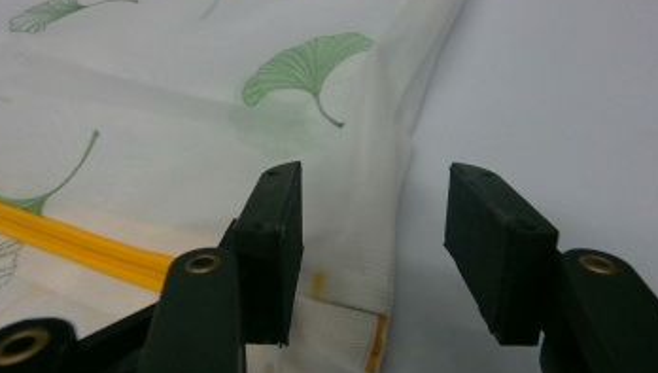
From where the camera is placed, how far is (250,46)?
0.185 meters

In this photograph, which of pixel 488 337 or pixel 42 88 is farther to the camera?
pixel 42 88

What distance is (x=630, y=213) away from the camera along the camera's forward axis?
125mm

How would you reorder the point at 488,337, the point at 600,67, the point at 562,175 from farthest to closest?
the point at 600,67, the point at 562,175, the point at 488,337

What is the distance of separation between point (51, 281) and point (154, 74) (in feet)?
0.309

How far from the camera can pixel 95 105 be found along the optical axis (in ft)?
0.581

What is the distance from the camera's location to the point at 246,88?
0.170 m

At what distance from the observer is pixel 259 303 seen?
2.93 inches

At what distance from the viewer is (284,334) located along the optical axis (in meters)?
0.076

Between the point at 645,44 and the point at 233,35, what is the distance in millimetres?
178

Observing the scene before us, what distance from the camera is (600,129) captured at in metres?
0.142

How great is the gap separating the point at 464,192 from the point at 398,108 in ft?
0.241

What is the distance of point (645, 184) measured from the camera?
130 mm

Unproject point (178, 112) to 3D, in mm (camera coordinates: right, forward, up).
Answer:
(-61, 168, 30)

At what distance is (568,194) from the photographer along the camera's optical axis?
0.131 meters

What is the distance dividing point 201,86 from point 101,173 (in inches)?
2.06

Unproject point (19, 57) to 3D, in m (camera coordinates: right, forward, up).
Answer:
(-0.152, 0.203, 0.063)

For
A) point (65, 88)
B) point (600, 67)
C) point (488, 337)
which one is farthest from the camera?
point (65, 88)

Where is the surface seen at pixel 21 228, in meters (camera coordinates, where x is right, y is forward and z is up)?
(-0.108, 0.147, -0.015)

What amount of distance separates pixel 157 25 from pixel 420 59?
5.17 inches

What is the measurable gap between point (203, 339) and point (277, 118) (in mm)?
114

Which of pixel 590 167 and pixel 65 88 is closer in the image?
pixel 590 167
